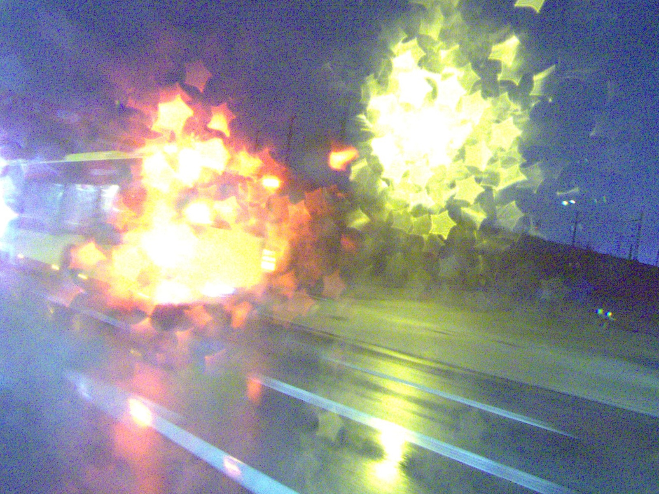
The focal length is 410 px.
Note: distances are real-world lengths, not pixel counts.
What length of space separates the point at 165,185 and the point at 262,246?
214 cm

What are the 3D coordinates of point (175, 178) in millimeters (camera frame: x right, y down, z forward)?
(-2464, -1055, 6654)

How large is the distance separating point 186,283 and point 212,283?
0.49 metres

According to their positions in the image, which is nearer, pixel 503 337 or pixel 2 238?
pixel 503 337

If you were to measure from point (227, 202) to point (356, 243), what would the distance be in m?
20.0

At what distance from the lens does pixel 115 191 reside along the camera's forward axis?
312 inches

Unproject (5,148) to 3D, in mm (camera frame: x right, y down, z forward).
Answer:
(-20067, -5836, 26140)

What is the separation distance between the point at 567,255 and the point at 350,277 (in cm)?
4176

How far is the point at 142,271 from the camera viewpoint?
23.0 feet

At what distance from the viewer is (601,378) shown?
7.12 metres

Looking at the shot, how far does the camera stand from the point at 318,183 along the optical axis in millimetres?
34125

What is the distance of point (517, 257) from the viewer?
135ft

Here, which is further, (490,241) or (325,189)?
(490,241)

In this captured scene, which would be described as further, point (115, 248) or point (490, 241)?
point (490, 241)

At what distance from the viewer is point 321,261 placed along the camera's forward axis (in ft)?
76.5

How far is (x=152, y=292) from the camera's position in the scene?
6.77 meters

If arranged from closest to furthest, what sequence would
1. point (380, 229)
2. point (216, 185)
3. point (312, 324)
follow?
point (216, 185), point (312, 324), point (380, 229)

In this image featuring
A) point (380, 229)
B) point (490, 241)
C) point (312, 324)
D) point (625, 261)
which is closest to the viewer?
point (312, 324)

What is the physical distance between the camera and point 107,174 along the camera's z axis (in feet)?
27.0

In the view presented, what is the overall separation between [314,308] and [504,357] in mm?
5275

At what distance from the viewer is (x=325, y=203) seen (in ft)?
107

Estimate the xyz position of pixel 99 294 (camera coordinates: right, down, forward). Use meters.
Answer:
(-4.55, 0.92, 8.21)

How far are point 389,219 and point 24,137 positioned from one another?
89.1ft
